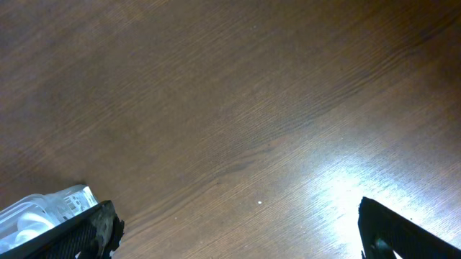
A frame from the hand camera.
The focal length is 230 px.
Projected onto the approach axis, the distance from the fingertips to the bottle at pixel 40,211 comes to 12 cm.
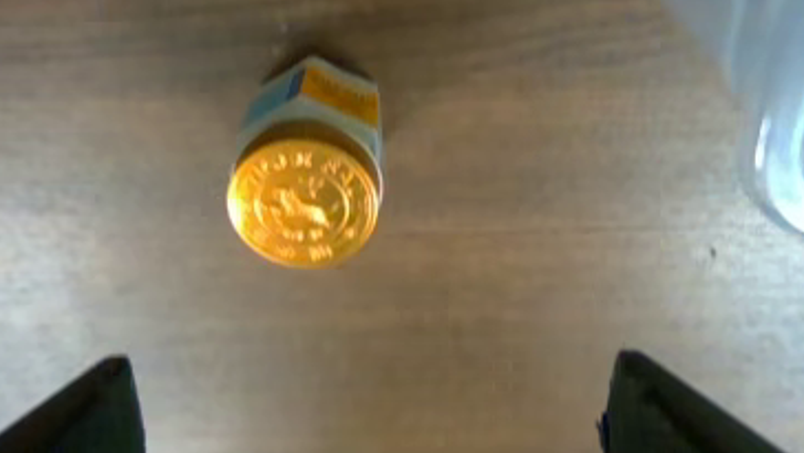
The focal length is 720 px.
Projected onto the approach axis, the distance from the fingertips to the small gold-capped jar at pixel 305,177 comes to 9 cm.
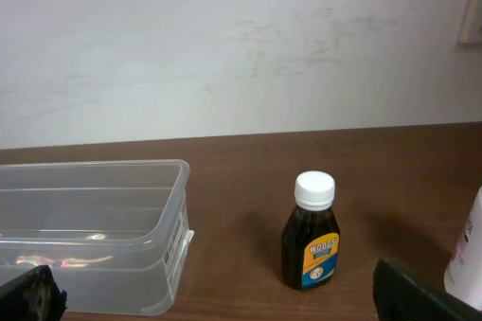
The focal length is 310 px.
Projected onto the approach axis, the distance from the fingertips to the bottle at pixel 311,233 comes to 14 cm.
